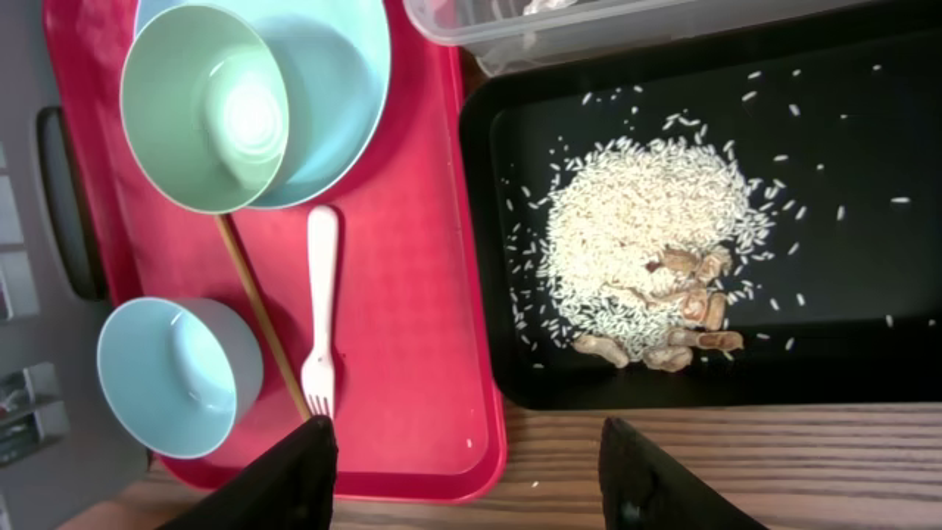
Relative to the gripper, the black tray at pixel (x=864, y=267) is on the right.
With respect to the fingers, the thin wooden stick at pixel (x=262, y=311) is located on the left.
As far as I can tell, the black tray at pixel (x=864, y=267) is 255 millimeters from the camera.
